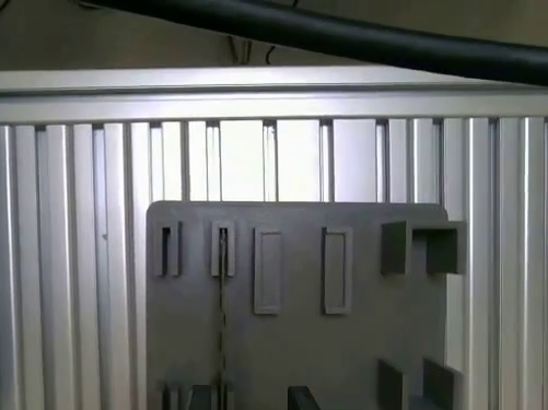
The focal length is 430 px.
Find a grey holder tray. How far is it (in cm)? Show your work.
Pixel: (334, 290)
Edges: (148, 356), (444, 357)
Span in pixels = √((444 - 148)² + (357 - 356)²) = 296 px
Physical span ≈ 20.6 cm
Depth = focal length × physical span / span in pixels = 430 × 20.6 / 296 = 29.9 cm
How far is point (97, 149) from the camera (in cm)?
30.1
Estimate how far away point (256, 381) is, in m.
0.297
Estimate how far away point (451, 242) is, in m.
0.266
